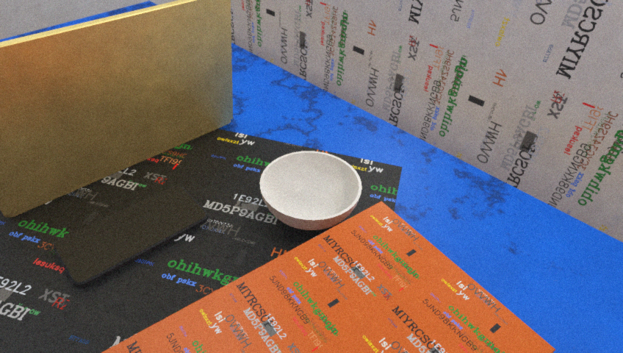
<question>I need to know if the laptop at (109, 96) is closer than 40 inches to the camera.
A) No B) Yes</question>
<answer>B</answer>
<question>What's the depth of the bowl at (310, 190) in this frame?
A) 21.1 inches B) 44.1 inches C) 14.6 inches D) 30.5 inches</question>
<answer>A</answer>
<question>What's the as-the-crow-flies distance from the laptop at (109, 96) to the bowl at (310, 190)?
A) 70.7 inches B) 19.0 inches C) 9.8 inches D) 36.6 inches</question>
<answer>C</answer>
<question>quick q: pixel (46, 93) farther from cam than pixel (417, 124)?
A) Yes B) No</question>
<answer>B</answer>
